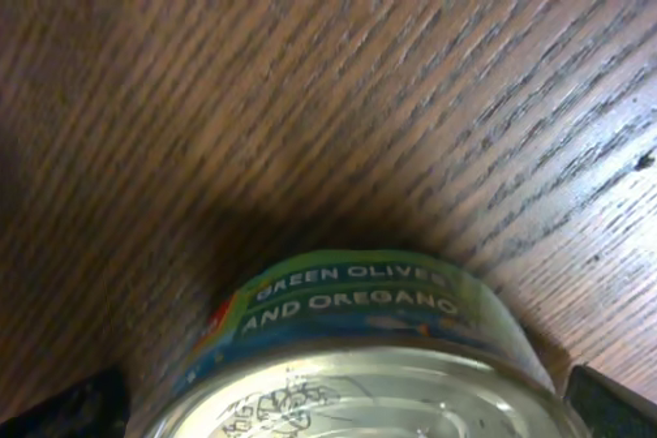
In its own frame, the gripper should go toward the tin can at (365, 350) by 0.3 cm to the right and 3.3 cm up.
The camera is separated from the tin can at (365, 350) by 5.7 cm.
